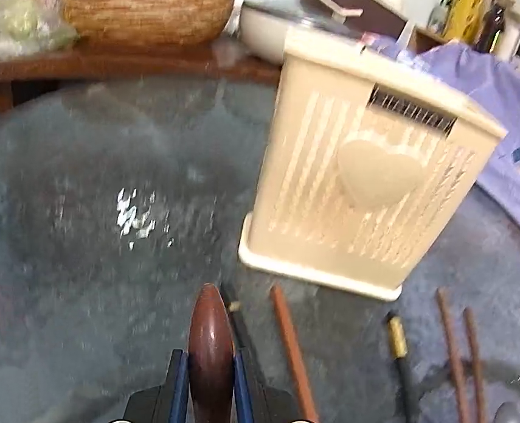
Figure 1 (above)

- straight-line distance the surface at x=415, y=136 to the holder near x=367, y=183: 42 mm.
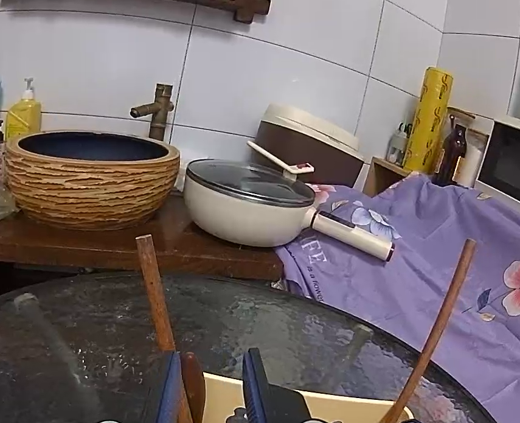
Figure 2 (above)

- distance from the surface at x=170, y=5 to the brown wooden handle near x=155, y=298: 999 mm.
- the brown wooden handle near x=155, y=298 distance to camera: 158 mm.
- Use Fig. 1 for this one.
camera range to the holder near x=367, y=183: 223 mm.
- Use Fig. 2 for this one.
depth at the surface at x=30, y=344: 355 mm.
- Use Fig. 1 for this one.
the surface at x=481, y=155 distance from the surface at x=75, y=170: 331 mm.
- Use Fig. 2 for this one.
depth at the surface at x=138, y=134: 1015 mm.
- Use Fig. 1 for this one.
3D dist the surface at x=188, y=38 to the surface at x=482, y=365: 741 mm.
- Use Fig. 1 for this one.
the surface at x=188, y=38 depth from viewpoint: 710 mm.
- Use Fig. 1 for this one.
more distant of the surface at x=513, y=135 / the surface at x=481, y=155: The surface at x=513, y=135.
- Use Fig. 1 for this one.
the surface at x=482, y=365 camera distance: 248 mm.
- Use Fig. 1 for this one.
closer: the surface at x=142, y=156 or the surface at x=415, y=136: The surface at x=415, y=136.
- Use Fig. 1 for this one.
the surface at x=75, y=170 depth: 321 mm.
